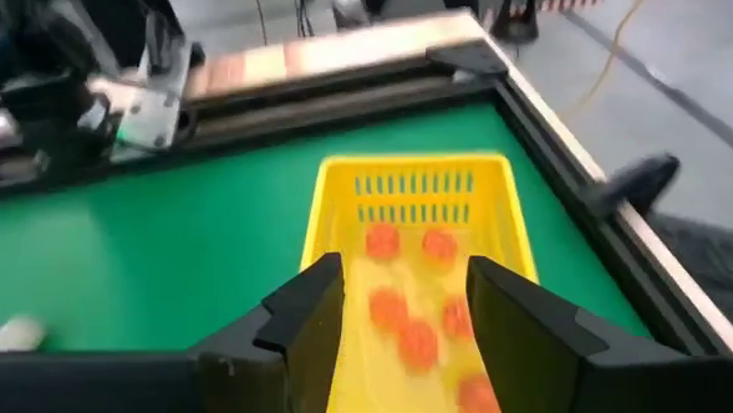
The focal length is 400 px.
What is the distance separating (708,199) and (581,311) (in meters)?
1.59

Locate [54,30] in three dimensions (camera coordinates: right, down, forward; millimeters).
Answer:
(-211, -119, 268)

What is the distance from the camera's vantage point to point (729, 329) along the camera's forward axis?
202 mm

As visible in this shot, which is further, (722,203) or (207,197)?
(722,203)

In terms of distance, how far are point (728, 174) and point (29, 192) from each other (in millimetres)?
1790

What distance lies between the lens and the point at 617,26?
6.773 feet

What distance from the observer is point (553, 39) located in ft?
6.68

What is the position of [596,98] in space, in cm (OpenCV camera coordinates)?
(96.5, -45.1, 167.1)

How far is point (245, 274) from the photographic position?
0.27 m

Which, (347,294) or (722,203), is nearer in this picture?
(347,294)

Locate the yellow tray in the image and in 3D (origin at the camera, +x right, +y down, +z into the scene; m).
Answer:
(418,266), at (0.033, 0.038, 0.258)

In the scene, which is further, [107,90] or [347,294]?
[107,90]

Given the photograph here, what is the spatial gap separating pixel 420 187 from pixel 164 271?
0.18 metres

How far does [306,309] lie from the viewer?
2.86 inches

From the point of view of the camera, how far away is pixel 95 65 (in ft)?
0.96

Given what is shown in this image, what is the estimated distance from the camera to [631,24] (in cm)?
207.0

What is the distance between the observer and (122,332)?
9.91 inches

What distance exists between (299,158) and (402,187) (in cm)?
12.3
